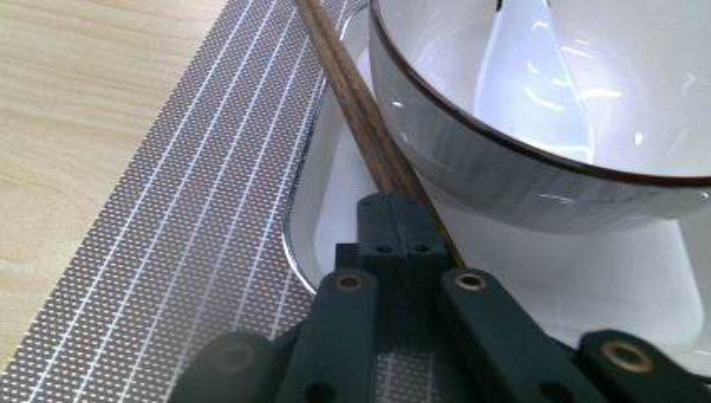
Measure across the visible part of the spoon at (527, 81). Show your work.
Actual size ≈ 3.4 cm
Endpoints: (477, 81), (572, 81)
Size in the image = 572 − 477 = 95 px
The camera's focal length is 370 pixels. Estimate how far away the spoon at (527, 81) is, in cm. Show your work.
Depth = focal length × actual size ÷ size in the image = 370 × 3.4 ÷ 95 = 13.2 cm
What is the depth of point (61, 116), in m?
0.157
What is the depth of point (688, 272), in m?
0.128
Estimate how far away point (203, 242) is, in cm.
13.0
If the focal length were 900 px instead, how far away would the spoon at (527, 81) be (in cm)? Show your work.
Depth = focal length × actual size ÷ size in the image = 900 × 3.4 ÷ 95 = 32.2 cm
